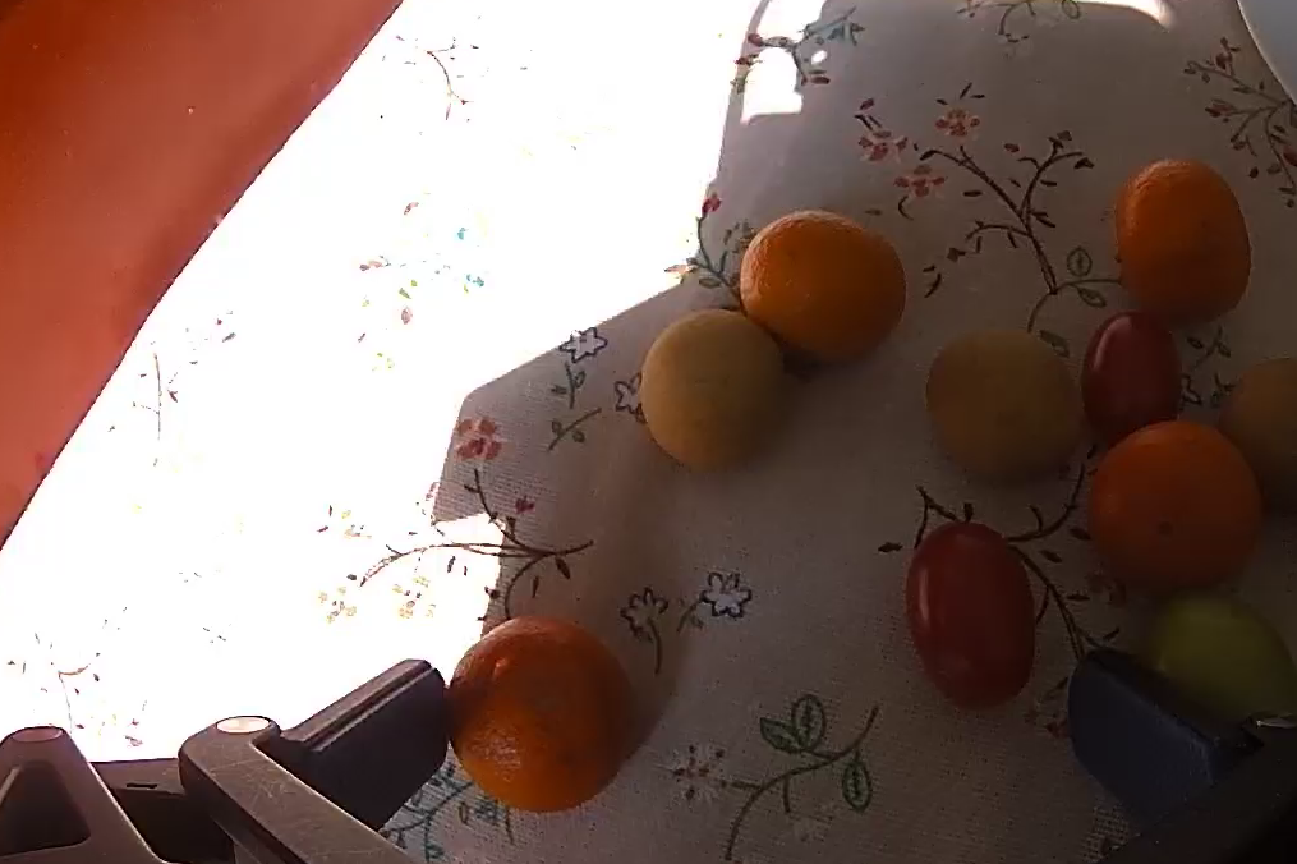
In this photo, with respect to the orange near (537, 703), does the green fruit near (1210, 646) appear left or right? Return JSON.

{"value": "right"}

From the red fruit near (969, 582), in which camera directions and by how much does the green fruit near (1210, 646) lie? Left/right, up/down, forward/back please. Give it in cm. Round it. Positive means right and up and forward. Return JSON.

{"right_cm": 3, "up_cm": -1, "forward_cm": -2}

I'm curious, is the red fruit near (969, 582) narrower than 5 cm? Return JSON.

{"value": true}

